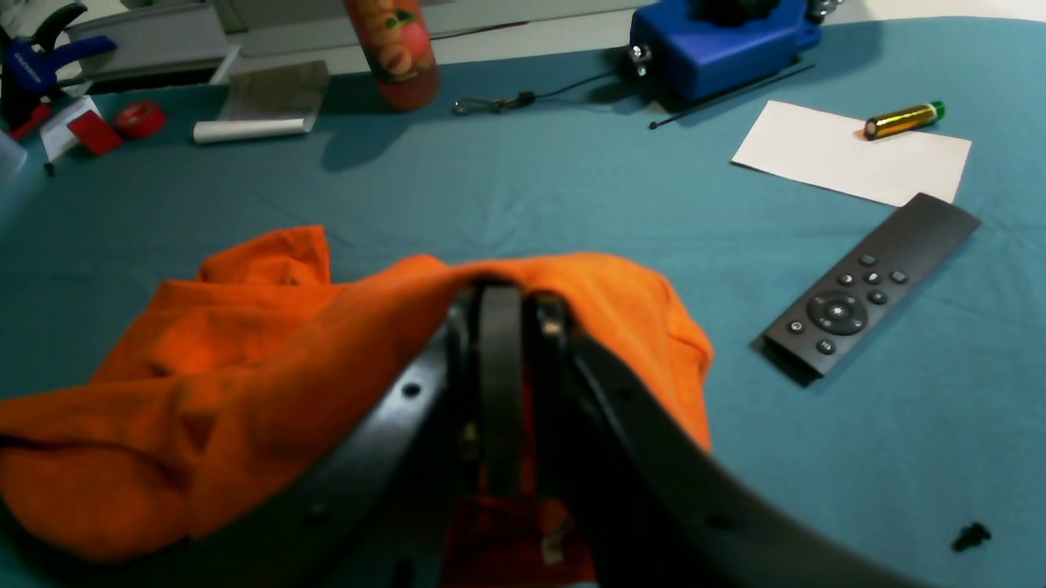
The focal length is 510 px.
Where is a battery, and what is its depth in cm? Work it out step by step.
Pixel: (905, 119)
Endpoints: (863, 131), (944, 109)
Span in the image = √((944 − 863)² + (131 − 109)²) = 84 px
Actual span ≈ 6.0 cm
Depth = focal length × actual span / span in the image = 510 × 6.0 / 84 = 36.4 cm
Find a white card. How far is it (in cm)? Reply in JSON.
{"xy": [850, 159], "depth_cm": 36.3}
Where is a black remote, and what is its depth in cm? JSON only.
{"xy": [868, 299], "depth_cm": 29.6}
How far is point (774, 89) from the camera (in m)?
0.41
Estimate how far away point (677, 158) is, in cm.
38.6
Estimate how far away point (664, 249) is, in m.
0.34
